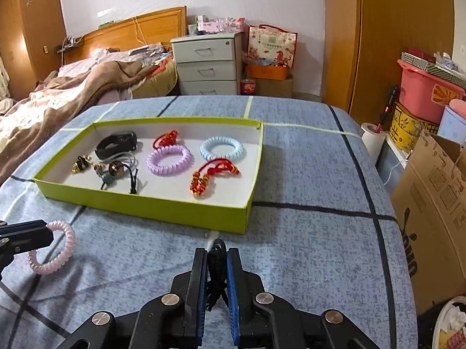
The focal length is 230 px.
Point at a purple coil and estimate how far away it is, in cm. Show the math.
Position in the image: (158, 154)
Opposite edges: (147, 166), (192, 155)
Size in the image = sqrt((192 - 147)**2 + (166 - 155)**2) = 46 px
Real size ~ 5.4 cm
Depth = focal length * real size / size in the image = 230 * 5.4 / 46 = 27.0 cm
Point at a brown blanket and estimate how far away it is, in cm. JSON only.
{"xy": [58, 100], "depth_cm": 89.3}
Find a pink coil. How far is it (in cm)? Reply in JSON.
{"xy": [52, 266], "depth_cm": 14.1}
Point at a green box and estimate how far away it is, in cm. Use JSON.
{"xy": [192, 212], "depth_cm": 17.9}
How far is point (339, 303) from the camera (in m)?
0.132
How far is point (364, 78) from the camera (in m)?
0.720
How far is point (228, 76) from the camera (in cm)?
123.9
